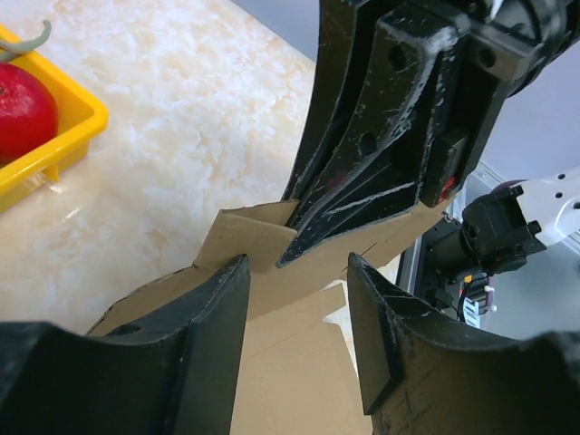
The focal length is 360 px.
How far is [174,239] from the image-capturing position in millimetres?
350

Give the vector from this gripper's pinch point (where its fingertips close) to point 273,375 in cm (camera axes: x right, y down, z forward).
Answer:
(-2.1, 13.1, 18.6)

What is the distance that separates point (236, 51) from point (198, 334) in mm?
532

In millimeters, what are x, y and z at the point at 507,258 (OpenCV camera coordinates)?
(241, 46, 396)

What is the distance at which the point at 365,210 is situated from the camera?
182mm

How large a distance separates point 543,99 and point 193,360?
73.2 centimetres

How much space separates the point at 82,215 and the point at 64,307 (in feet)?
0.277

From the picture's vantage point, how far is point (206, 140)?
424 mm

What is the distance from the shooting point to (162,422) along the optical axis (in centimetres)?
6.5

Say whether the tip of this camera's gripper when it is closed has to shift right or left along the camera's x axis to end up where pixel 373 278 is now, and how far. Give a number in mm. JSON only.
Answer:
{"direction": "right", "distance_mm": 24}

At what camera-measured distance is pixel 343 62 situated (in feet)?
0.423

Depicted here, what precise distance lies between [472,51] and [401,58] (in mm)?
23

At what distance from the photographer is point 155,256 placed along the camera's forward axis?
1.096 ft

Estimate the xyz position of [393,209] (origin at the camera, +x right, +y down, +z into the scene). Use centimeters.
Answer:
(5.1, -0.4, 18.1)

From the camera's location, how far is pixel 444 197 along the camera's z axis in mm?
174

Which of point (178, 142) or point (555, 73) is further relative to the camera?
point (555, 73)

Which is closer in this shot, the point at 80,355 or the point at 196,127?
the point at 80,355

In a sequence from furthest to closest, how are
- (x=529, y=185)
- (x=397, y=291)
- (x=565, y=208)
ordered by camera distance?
(x=529, y=185), (x=565, y=208), (x=397, y=291)

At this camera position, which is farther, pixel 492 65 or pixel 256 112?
pixel 256 112

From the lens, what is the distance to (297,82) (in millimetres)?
563

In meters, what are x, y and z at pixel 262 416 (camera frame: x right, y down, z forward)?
(-0.029, 0.177, 0.314)

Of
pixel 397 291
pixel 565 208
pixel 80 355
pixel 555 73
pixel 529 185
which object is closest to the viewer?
pixel 80 355

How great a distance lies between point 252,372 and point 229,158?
0.795 feet

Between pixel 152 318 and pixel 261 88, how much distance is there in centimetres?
48.2

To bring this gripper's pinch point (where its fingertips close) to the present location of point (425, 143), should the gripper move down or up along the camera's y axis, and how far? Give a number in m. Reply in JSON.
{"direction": "up", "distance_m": 0.048}

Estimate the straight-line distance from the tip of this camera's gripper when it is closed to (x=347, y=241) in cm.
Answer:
9.4

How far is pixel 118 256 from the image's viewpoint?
1.046 feet
